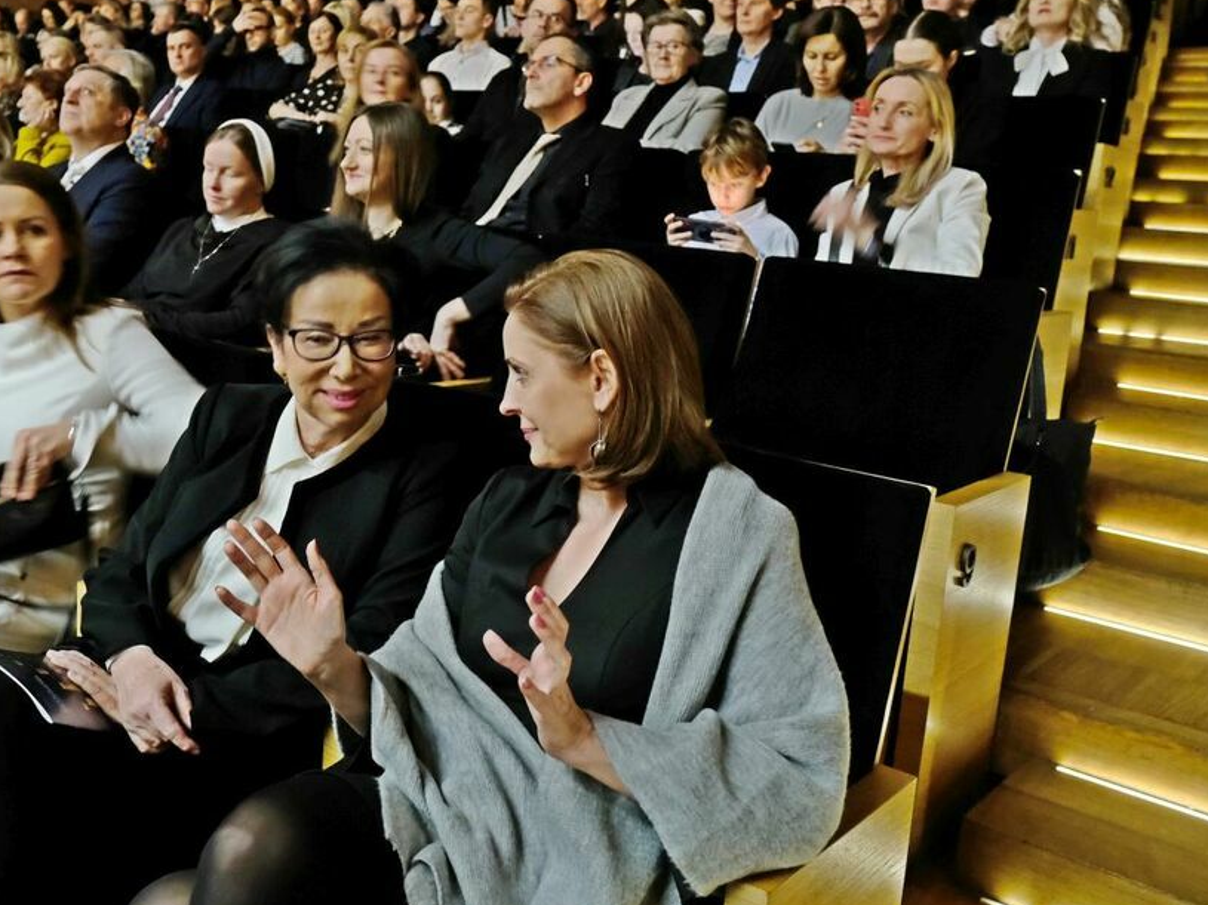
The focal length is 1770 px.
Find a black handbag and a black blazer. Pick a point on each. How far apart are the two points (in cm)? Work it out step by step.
Black handbag: at (1056, 502), depth ≈ 291.9 cm
Black blazer: at (328, 508), depth ≈ 216.1 cm
Difference across the image ≈ 113.6 cm
Depth difference = 291.9 - 216.1 = 75.8 cm
Straight-line distance = √(difference across the image² + depth difference²) = √(113.6² + 75.8²) = 136.6 cm
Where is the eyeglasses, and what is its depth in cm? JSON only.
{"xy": [335, 341], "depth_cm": 217.1}
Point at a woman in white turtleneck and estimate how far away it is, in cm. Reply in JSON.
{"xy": [17, 419], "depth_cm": 248.7}
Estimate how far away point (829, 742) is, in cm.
173.4
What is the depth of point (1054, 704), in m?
2.623
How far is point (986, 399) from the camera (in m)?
2.502
